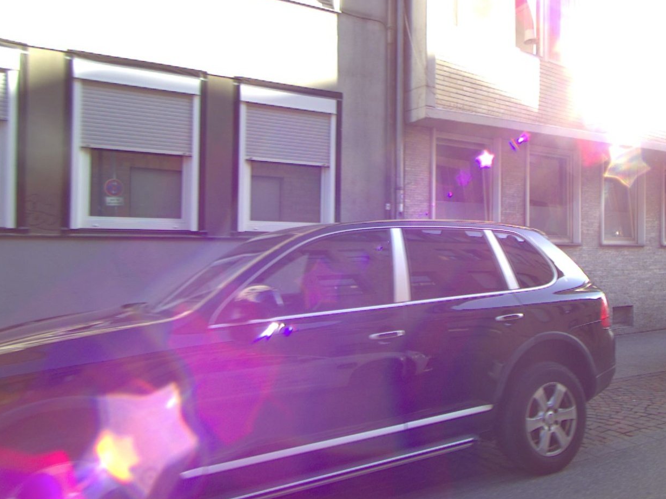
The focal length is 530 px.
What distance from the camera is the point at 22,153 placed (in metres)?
5.33

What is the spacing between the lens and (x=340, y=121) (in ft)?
21.4

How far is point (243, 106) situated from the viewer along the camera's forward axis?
611 centimetres

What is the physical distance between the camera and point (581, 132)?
762cm

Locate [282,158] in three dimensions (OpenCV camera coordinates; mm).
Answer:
(-569, -1026, 6296)

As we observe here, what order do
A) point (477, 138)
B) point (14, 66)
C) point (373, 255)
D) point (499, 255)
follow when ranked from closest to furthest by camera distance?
point (373, 255) → point (499, 255) → point (14, 66) → point (477, 138)

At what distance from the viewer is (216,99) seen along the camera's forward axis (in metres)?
6.00

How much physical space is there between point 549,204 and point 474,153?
1.79 m

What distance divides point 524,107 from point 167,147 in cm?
510

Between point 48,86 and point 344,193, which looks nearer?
point 48,86

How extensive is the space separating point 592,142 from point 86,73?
7.04 metres

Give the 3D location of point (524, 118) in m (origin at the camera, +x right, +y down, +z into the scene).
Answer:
(2.71, -1.77, 7.20)

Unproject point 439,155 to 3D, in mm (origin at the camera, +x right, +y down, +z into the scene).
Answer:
(2331, -1962, 11340)

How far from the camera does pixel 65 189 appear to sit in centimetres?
546

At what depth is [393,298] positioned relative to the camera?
312 cm

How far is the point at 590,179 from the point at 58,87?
766 cm

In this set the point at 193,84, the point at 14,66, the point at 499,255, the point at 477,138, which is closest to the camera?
the point at 499,255

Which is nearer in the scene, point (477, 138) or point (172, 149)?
point (172, 149)

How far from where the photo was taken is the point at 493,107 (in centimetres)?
738

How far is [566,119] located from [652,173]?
8.24ft

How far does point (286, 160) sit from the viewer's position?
6453 mm

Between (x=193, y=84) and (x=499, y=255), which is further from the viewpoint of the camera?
(x=193, y=84)

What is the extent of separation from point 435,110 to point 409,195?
43.6 inches
